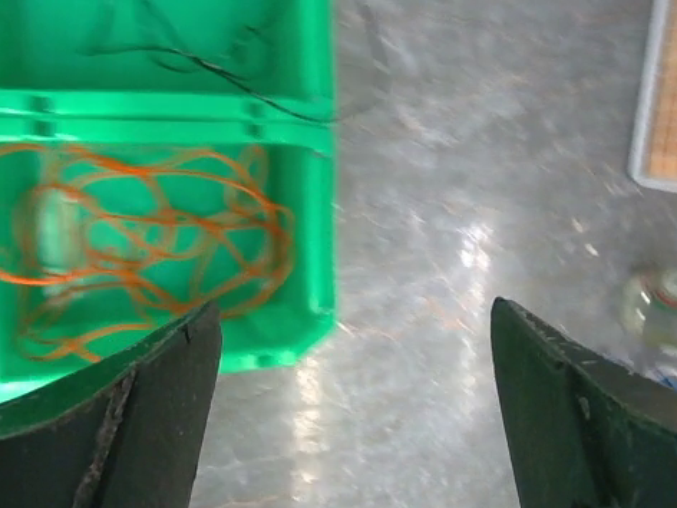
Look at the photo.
Between the surface at (647, 36) and the surface at (342, 283), the object deeper in the scene is the surface at (647, 36).
The depth of the surface at (296, 304) is 0.333 m.
From where the picture was taken, the surface at (111, 157) is about 0.306 m away.
The camera is separated from the surface at (431, 438) by 0.416 m.
The image puts the surface at (438, 138) at a depth of 0.383 m.
The surface at (438, 138) and the surface at (342, 283) sit about 0.119 m from each other.
The 3D distance between the surface at (247, 350) and the surface at (111, 157) comes to 0.129 m.
